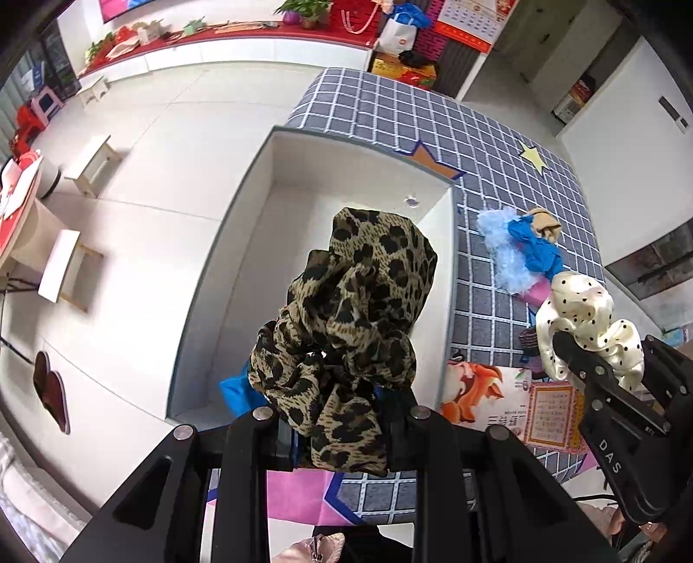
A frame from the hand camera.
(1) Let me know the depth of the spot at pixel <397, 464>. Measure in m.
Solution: 0.064 m from the camera.
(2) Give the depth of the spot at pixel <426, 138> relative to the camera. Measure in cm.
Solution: The camera is 40.3 cm from the spot at pixel <426, 138>.
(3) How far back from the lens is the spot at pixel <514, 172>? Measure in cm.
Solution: Around 42.8 cm.
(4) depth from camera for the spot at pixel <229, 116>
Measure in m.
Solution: I'd say 1.044 m.
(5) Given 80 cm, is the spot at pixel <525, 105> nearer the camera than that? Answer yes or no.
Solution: No
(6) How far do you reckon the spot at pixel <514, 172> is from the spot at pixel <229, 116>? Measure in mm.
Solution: Best guess: 1298 mm.
